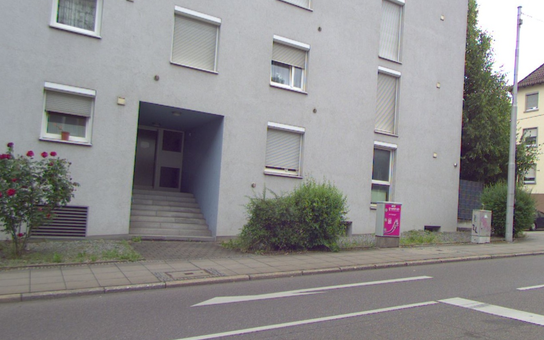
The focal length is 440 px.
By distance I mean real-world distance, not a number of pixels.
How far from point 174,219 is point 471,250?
28.6 feet

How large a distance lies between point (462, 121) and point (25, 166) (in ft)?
57.2

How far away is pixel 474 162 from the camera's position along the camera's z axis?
1957 cm

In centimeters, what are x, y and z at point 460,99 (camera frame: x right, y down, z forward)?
(863, -309, 1980)

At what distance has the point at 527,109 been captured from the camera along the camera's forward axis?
118 ft

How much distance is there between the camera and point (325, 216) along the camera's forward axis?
38.4 ft

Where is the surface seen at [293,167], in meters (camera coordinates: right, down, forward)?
(0.71, -0.09, 14.76)

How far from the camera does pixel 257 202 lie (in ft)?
37.1

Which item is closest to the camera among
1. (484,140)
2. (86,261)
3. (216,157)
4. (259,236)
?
(86,261)

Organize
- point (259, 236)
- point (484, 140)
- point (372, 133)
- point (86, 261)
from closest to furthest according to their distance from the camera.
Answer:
1. point (86, 261)
2. point (259, 236)
3. point (372, 133)
4. point (484, 140)

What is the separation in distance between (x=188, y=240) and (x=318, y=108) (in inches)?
246

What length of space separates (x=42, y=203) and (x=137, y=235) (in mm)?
3044

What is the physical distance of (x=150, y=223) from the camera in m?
12.9

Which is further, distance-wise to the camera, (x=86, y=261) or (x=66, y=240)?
(x=66, y=240)

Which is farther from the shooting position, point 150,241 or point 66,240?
point 150,241

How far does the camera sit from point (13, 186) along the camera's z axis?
31.0 ft

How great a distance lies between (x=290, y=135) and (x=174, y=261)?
6.74 meters

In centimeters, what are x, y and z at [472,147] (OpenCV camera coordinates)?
(887, -98, 1912)

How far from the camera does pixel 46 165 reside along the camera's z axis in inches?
361

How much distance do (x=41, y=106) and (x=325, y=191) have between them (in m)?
7.50

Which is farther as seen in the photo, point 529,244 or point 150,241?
point 529,244

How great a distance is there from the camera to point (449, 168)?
18220 mm

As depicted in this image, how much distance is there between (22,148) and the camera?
10895mm
